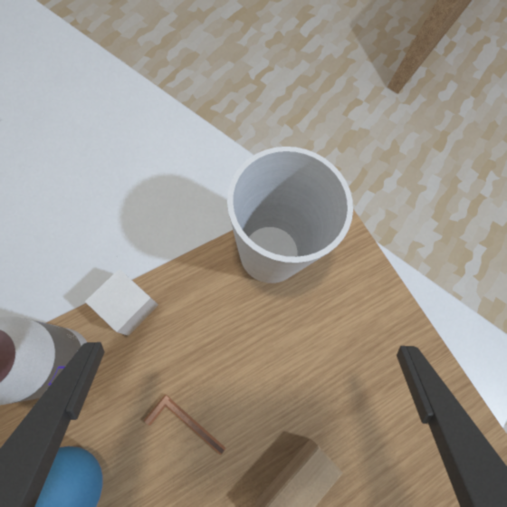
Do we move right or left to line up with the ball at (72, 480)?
left

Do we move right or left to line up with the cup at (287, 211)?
right

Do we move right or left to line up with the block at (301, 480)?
right

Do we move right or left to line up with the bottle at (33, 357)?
left

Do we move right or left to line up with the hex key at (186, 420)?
left

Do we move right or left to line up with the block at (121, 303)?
left

